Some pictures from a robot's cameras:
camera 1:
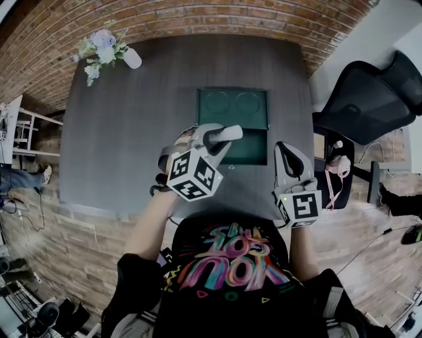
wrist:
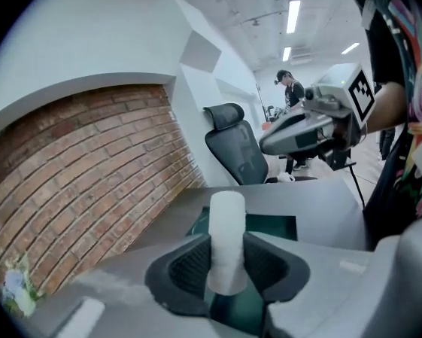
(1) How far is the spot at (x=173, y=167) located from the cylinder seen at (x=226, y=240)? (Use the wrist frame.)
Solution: Approx. 63.1 centimetres.
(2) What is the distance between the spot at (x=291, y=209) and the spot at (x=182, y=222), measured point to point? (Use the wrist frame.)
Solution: Approx. 40.4 centimetres.
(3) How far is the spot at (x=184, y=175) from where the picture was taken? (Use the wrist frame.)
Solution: Approx. 72.6 centimetres.
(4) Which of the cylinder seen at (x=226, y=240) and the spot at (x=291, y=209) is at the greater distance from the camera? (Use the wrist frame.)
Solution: The spot at (x=291, y=209).
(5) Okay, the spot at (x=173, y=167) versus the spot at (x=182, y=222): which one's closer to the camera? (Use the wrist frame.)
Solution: The spot at (x=182, y=222).
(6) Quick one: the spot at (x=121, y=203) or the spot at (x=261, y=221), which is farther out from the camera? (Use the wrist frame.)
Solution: The spot at (x=121, y=203).
